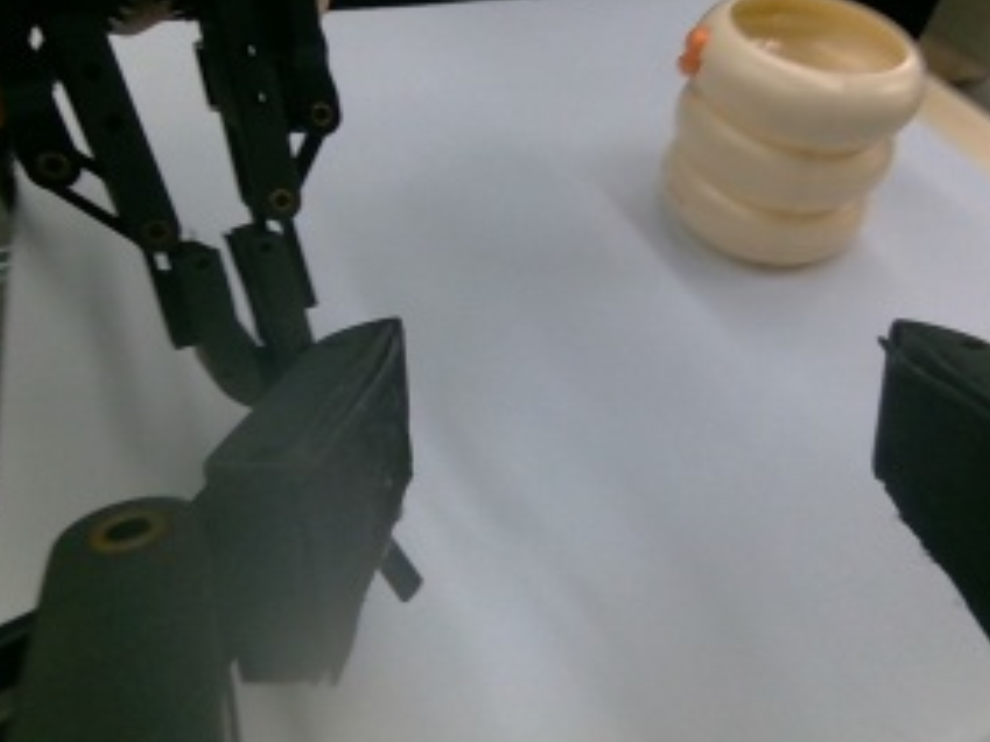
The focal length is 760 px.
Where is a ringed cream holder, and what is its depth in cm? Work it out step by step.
Pixel: (774, 148)
Edge pixels: (682, 72), (886, 174)
Size in the image = √((886 - 682)² + (174 - 72)²) = 228 px
True size ≈ 10.0 cm
Distance from the camera = focal length · true size / size in the image = 760 · 10.0 / 228 = 33.3 cm
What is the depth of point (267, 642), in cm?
7.1
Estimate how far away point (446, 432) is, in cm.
27.7
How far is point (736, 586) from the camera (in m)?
0.247
